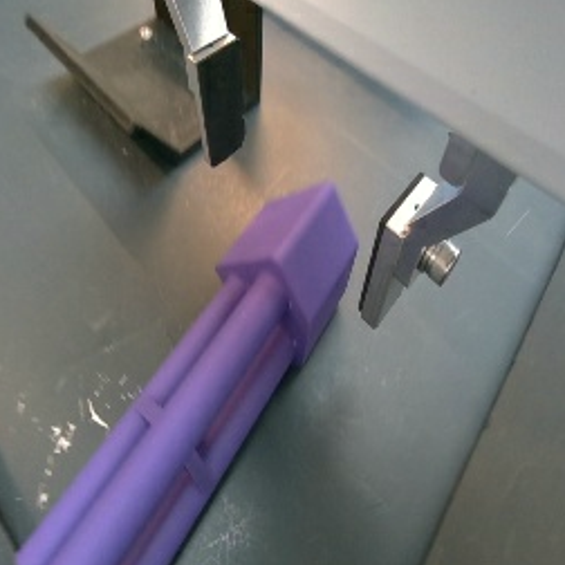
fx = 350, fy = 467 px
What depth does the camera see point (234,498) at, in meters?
Close to 0.145 meters.
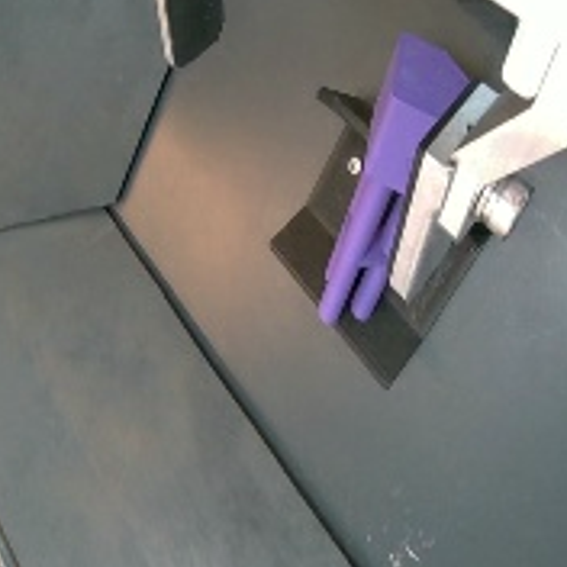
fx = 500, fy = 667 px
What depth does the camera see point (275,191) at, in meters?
Close to 0.425 meters.
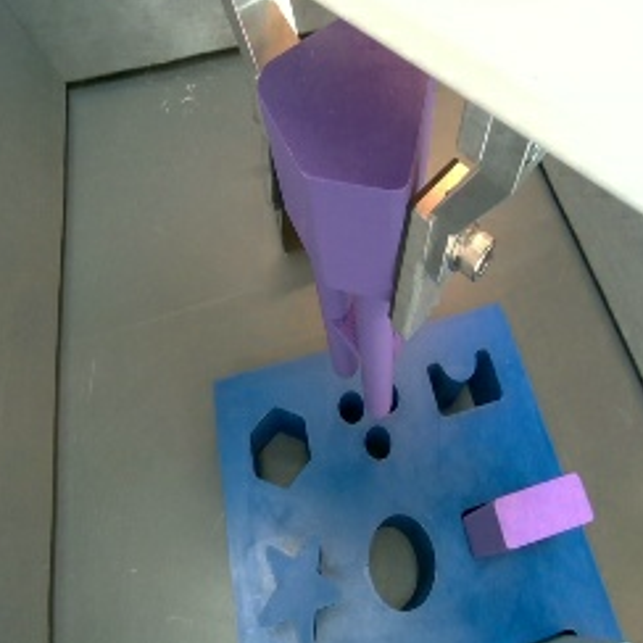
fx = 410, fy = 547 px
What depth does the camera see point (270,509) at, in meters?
Close to 0.271 meters.
